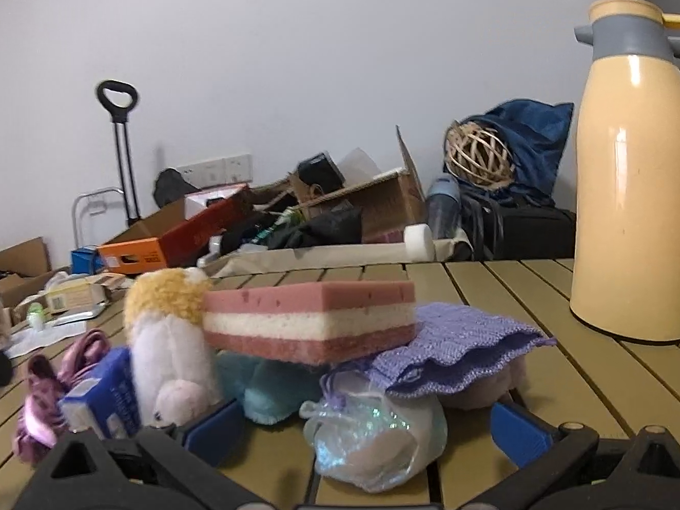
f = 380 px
Compared with panning right, does panning the camera left carry less or more chance of the tall yellow thermos jug blocking the middle of the view?
a) less
b) more
-> a
With image rows numbered from the top starting at zero, is the row number of the pink sponge smaller than that of the tall yellow thermos jug?
a) yes
b) no
-> b
To get the purple woven pouch more centred, should the arm rotate the camera a bit right?
a) yes
b) no
-> a
If the purple woven pouch were moved halfway toward the tall yellow thermos jug, would it then be right of the tall yellow thermos jug in the camera's view?
a) yes
b) no
-> b
Which would a tape measure from the camera show a bigger reading for, the tall yellow thermos jug or the pink sponge?
a) the pink sponge
b) the tall yellow thermos jug
-> b
